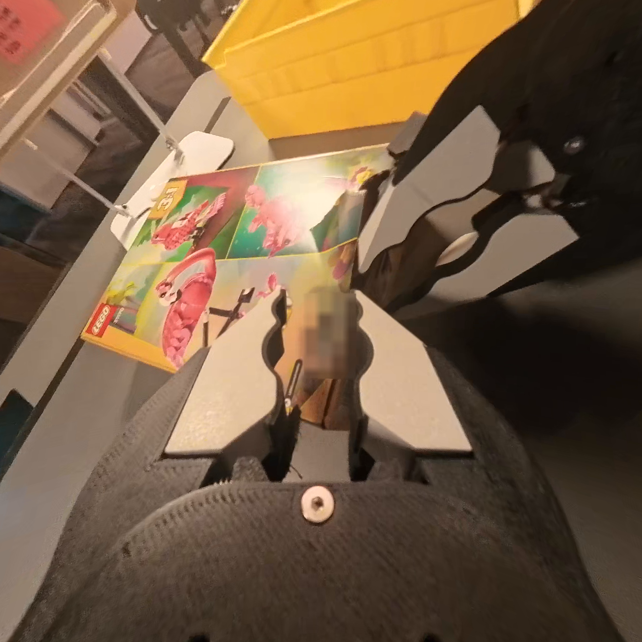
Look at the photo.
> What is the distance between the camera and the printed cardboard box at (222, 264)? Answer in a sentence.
The scene depth at the printed cardboard box at (222, 264) is 8.2 inches.
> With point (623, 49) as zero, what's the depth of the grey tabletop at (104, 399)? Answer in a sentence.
Compared with point (623, 49), the grey tabletop at (104, 399) is farther from the lens by 8.5 inches.
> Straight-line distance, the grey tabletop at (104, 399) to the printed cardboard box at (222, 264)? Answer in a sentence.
distance from the grey tabletop at (104, 399) to the printed cardboard box at (222, 264) is roughly 9.0 inches
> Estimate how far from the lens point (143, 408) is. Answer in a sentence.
Point (143, 408) lies at roughly 2.9 inches from the camera.
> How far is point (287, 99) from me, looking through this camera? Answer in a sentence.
From where the picture was taken, point (287, 99) is about 11.7 inches away.
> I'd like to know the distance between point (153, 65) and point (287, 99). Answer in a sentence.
The distance separating point (153, 65) and point (287, 99) is roughly 181.9 inches.
